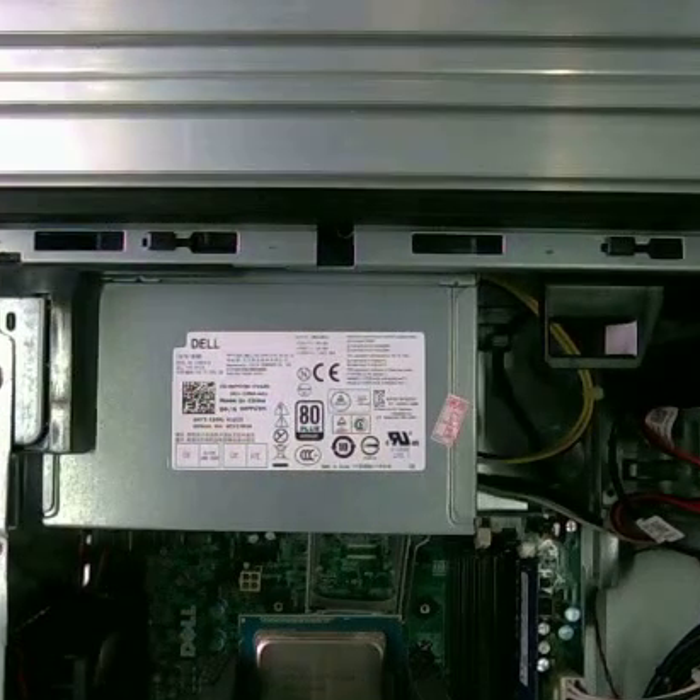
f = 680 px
How long is the white label at (280, 401), as best you can tell?
Answer: 7.7 centimetres
Would you mind estimating how wide the white label at (280, 401) is?
Answer: 4.2 centimetres
What is the depth value of the white label at (280, 401)?
Answer: 20.7 centimetres
